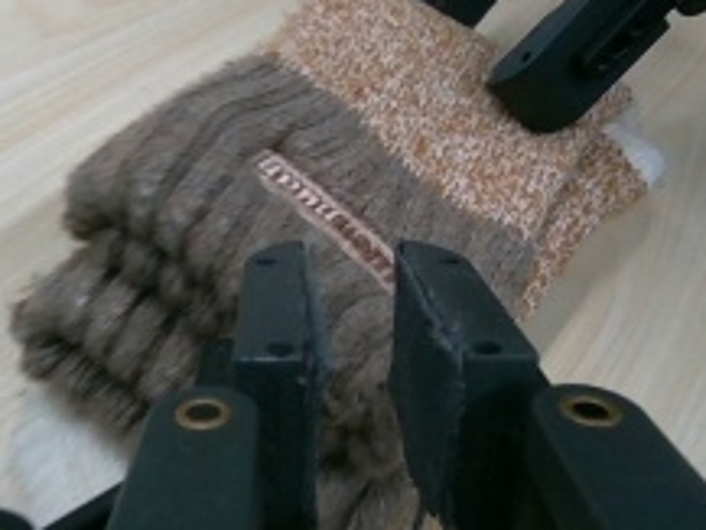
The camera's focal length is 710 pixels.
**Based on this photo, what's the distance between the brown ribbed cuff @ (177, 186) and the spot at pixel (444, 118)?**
Around 76 millimeters

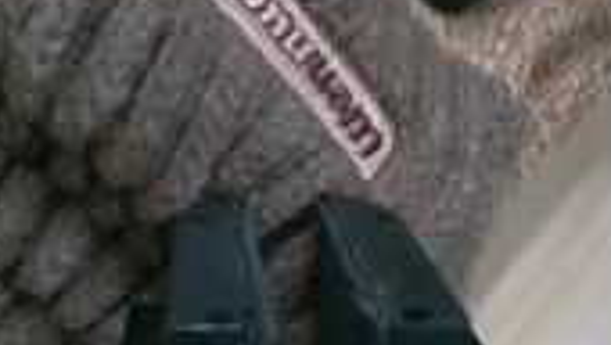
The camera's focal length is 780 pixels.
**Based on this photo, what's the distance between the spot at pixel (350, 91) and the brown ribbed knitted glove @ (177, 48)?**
Around 27 millimeters

